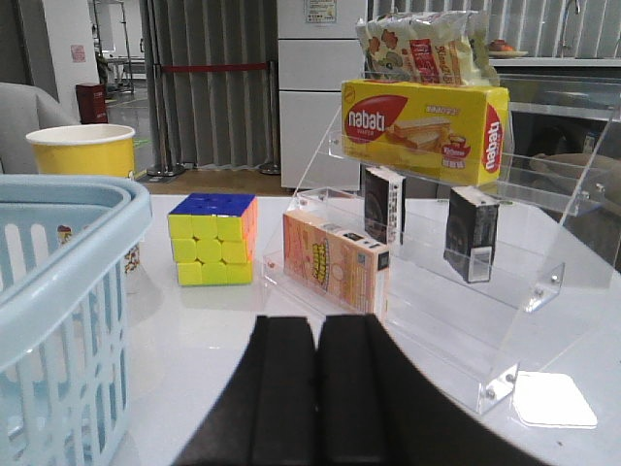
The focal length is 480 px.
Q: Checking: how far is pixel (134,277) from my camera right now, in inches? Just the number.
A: 24.0
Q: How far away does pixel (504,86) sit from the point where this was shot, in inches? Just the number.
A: 18.5
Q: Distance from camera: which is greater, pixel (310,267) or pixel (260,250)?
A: pixel (260,250)
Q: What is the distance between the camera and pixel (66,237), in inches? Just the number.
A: 13.6
